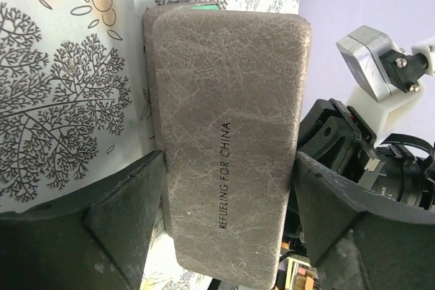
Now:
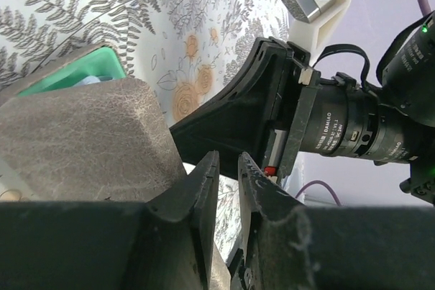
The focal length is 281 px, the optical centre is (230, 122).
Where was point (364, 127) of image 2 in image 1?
moved
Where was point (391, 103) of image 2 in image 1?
moved
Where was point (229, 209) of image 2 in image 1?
hidden
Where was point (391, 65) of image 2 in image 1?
moved
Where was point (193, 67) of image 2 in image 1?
hidden
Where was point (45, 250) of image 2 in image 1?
on the gripper
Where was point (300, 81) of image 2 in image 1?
moved
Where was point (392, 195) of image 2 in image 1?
hidden
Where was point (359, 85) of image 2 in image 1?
moved
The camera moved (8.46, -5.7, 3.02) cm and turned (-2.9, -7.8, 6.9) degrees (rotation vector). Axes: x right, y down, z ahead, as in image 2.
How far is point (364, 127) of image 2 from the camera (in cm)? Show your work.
In image 1: it moved, so can't triangulate
Depth by eye ≈ 19.6 cm
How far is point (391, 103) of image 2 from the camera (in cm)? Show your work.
In image 1: it moved, so can't triangulate
Depth by eye ≈ 19.5 cm
